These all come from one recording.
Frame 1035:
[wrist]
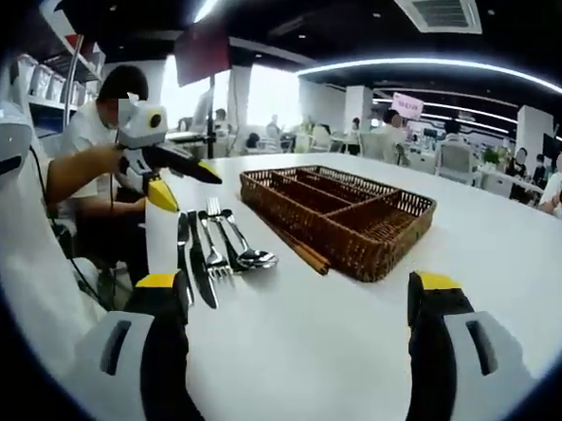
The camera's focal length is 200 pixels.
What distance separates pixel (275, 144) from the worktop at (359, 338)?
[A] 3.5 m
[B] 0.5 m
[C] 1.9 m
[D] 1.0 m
[A]
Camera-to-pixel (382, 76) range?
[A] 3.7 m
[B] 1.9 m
[A]
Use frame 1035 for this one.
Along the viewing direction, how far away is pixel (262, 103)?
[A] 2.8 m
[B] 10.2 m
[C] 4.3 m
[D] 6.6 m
[C]
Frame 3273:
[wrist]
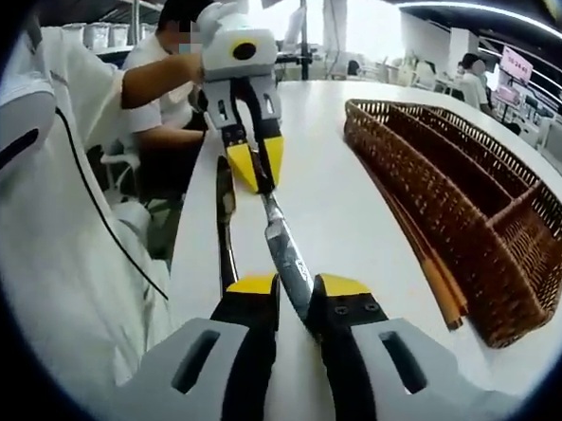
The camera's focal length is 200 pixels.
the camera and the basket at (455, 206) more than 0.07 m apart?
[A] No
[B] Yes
[B]
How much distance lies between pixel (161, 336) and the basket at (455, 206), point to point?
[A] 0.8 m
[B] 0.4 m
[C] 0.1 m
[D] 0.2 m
[B]
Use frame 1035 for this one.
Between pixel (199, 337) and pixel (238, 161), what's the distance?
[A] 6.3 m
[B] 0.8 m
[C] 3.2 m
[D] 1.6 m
[B]
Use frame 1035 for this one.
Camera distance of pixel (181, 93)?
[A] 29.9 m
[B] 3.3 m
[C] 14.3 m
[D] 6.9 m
[B]
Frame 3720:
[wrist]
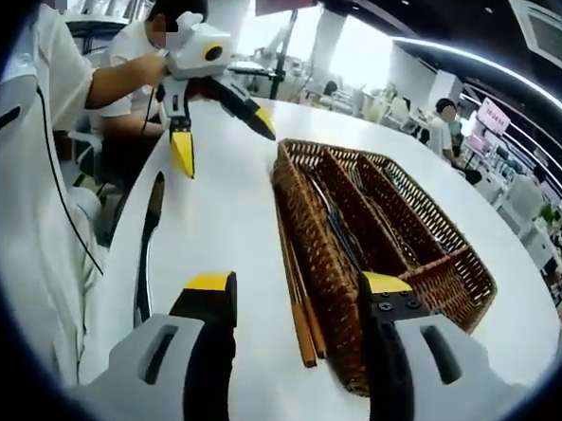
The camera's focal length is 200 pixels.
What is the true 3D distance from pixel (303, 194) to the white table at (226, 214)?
0.1 m.
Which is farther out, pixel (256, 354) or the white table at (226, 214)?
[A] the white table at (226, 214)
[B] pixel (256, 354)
[A]
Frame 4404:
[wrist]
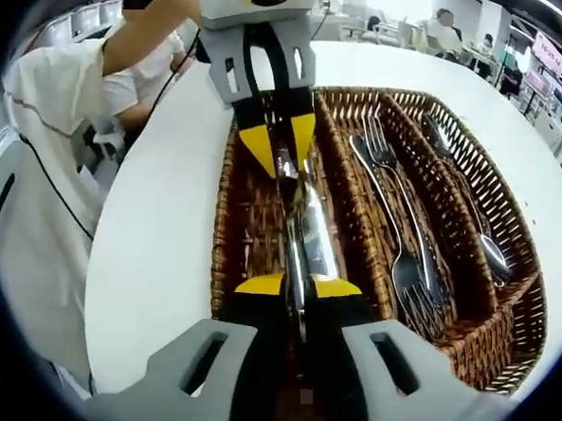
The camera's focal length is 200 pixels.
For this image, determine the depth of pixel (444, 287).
0.1 m.
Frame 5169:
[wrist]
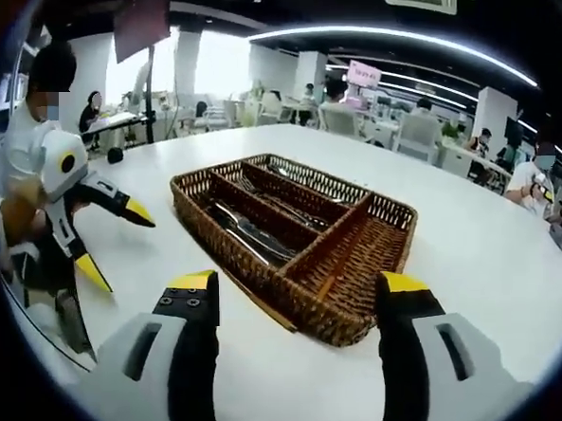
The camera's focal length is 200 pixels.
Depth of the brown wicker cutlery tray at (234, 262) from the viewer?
0.2 m.
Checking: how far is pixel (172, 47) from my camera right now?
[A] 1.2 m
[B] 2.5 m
[B]
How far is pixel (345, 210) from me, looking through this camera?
0.3 m.
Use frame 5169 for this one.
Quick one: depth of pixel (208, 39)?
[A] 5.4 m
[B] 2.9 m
[B]
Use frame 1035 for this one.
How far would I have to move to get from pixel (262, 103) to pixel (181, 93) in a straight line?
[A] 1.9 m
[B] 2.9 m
[A]
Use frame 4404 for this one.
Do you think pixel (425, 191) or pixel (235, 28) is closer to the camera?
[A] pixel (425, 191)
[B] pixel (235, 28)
[B]
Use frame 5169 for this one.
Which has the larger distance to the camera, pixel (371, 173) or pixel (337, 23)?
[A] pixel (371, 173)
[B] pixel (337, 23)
[B]
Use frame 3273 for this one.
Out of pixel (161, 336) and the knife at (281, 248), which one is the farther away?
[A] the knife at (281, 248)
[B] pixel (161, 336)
[B]
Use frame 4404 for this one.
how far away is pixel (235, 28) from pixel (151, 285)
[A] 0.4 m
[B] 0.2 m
[B]
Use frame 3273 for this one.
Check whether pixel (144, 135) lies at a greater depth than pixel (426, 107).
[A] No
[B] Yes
[B]
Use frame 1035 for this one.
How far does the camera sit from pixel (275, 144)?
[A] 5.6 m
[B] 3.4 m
[B]
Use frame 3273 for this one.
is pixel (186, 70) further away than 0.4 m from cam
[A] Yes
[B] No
[B]
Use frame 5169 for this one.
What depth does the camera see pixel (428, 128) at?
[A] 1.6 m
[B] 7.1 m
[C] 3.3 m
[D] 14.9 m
[A]
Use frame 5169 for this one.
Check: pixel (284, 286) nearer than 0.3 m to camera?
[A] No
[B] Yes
[B]
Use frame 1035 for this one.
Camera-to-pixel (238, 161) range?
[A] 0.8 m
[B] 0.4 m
[A]
